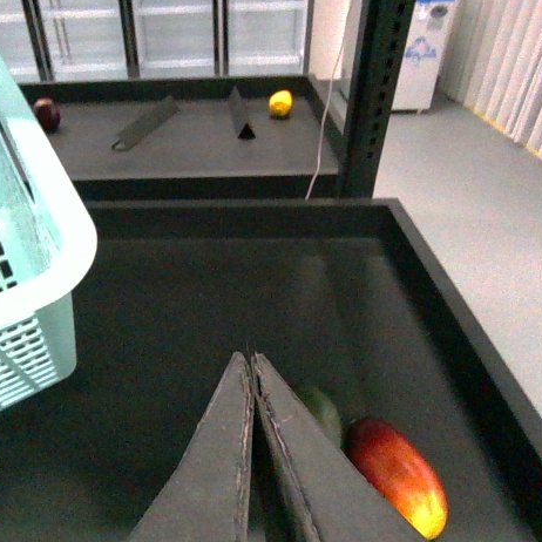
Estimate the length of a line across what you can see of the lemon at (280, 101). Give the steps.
True size ≈ 8.9 cm
Endpoints: (280, 89), (280, 119)
Size in pixels = 119 − 89 = 30 px
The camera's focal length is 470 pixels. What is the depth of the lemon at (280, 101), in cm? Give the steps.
Distance = focal length × true size ÷ size in pixels = 470 × 8.9 ÷ 30 = 139.4 cm
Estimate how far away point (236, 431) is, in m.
0.075
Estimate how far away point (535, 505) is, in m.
0.437
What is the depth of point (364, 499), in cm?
6.2
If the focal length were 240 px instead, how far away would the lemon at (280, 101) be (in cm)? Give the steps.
Distance = focal length × true size ÷ size in pixels = 240 × 8.9 ÷ 30 = 71.2 cm
